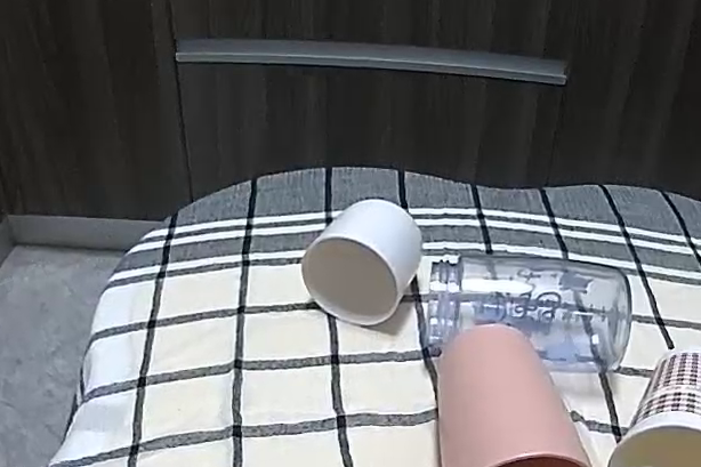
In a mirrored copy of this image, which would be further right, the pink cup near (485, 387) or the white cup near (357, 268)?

The white cup

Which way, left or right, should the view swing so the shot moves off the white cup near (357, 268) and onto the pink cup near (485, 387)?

Right

